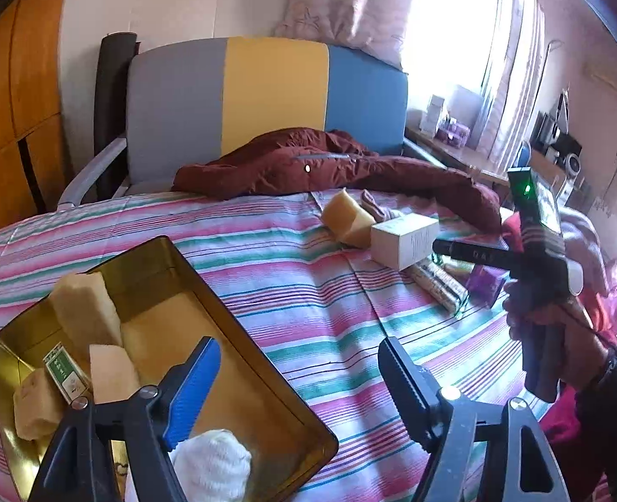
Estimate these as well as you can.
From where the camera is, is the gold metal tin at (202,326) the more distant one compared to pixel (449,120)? No
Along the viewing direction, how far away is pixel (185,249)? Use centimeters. Around 31.4 cm
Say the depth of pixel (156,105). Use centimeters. Around 70.1 cm
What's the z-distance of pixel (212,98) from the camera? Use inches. Around 29.5 in
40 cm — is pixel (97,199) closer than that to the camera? No
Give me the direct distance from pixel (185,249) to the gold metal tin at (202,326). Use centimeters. Around 12.1 cm
